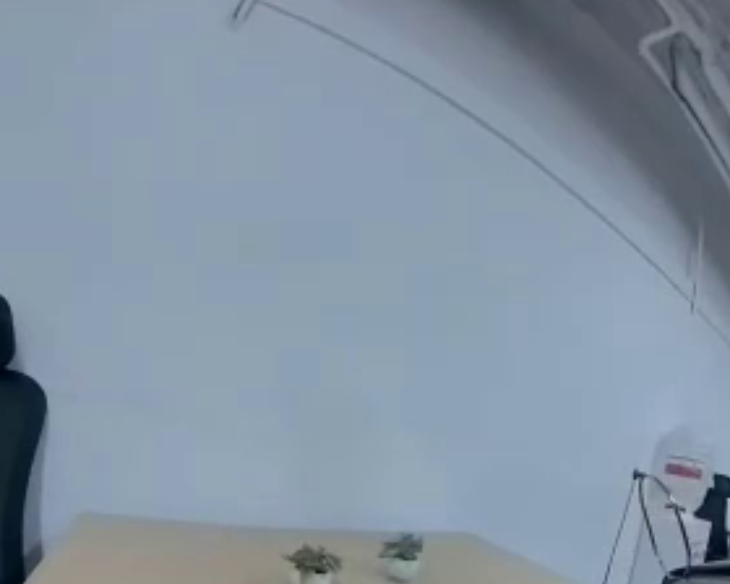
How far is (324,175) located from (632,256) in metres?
1.505

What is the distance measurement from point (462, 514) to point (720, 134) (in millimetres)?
2209

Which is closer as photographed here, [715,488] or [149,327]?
[149,327]

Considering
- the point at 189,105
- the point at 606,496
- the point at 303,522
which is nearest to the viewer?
the point at 303,522

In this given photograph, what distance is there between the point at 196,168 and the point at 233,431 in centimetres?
63.9

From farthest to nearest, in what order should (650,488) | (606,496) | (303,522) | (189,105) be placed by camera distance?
(650,488) → (606,496) → (189,105) → (303,522)

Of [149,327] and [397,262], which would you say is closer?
[149,327]

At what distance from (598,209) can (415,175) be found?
37.92 inches

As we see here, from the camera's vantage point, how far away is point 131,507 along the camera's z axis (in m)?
0.746

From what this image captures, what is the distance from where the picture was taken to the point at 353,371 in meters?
1.027

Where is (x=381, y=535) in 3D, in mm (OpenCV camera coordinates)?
(24, 597, 851)

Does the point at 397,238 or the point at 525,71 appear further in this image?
the point at 525,71

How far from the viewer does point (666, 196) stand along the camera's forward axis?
2.034 metres

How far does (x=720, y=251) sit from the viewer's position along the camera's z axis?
2.341 m

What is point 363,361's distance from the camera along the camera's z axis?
1.044m

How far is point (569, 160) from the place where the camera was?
1.629m

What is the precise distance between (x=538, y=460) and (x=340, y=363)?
0.815 metres

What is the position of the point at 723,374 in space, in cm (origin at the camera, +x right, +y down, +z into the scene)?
(250.4, 39.2, 206.1)

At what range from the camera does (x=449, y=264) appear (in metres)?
1.232

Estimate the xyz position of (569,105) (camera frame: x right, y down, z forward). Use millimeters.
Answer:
(892, -927, 1728)

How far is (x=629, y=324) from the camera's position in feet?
5.282

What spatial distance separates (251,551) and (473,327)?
89.6cm

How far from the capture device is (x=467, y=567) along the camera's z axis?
0.681 meters
